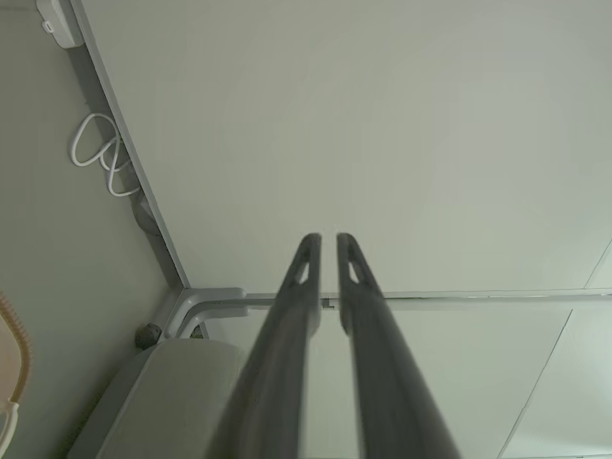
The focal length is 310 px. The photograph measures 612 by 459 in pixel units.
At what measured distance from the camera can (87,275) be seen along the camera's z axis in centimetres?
70.0

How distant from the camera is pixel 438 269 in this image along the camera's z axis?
0.831m

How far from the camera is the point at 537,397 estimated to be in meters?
1.084

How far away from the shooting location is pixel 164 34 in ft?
1.915

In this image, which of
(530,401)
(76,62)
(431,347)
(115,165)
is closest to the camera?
(76,62)

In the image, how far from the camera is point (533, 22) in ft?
1.604

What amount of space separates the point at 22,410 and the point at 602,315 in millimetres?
1380

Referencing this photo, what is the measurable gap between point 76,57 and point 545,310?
4.416 feet

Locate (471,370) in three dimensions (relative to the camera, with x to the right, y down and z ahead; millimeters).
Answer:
(586, 501, 1054)

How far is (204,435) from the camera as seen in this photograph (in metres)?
0.559

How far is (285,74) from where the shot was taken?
596 mm

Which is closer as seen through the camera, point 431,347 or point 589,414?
point 431,347

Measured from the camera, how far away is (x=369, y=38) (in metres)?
0.543

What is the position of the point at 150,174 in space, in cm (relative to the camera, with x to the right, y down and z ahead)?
(-36.3, -12.9, 76.3)

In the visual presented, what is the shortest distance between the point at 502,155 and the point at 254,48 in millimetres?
556

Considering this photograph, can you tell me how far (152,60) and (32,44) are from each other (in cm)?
19.9

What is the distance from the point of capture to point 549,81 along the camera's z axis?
1.759 feet

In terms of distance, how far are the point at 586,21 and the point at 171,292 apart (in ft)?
3.950

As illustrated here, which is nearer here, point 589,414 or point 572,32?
point 572,32

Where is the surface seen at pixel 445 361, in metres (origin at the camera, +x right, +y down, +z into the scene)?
(0.482, 0.460, 1.041)

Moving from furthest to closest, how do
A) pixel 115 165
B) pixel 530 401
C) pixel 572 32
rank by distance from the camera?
pixel 530 401
pixel 115 165
pixel 572 32

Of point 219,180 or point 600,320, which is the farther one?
point 600,320

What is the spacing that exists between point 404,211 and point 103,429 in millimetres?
742
